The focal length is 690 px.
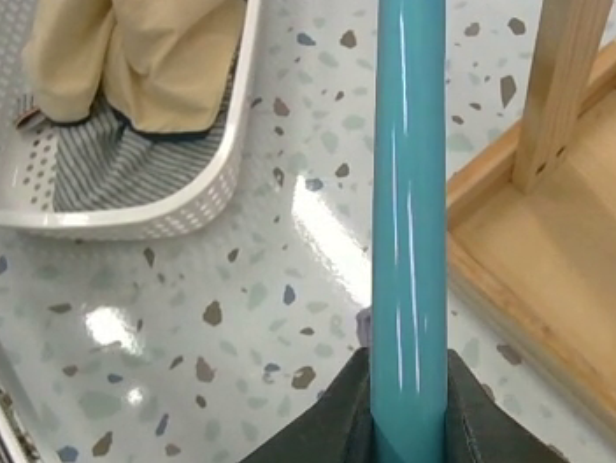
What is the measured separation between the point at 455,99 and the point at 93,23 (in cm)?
27.9

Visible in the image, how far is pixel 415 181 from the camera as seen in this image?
4.31 inches

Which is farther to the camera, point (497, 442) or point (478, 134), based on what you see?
point (478, 134)

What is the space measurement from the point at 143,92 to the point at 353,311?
23.3 cm

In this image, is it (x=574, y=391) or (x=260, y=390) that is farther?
(x=260, y=390)

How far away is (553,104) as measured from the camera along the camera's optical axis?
1.407 ft

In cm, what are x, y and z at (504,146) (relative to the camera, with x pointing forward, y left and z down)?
(49.0, -14.2, -6.2)

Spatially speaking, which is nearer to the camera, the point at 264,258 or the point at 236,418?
the point at 236,418

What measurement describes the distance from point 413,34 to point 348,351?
40.2 centimetres

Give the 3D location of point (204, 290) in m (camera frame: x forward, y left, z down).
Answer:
(0.543, 0.077, 0.045)

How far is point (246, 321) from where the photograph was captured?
1.726 ft

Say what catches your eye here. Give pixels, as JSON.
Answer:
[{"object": "teal hanger", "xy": [411, 113]}]

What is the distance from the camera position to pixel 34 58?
21.57 inches

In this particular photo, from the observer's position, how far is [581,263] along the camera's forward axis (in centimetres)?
49.2

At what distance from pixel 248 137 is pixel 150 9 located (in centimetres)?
12.6

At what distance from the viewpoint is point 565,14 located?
35.2cm

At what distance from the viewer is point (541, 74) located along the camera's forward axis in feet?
1.321

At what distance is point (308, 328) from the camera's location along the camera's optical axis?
0.515 m
